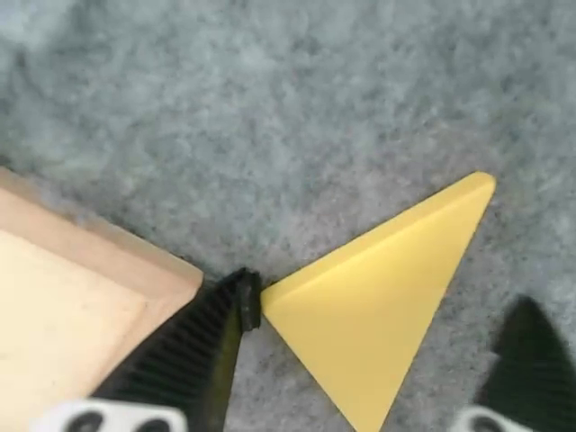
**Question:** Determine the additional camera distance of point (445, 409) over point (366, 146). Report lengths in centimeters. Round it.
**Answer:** 4

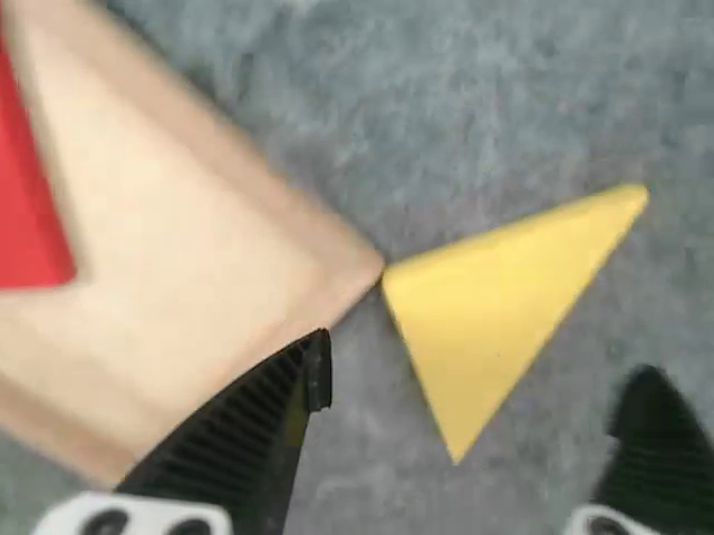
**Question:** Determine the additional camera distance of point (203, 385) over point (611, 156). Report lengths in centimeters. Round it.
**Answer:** 3

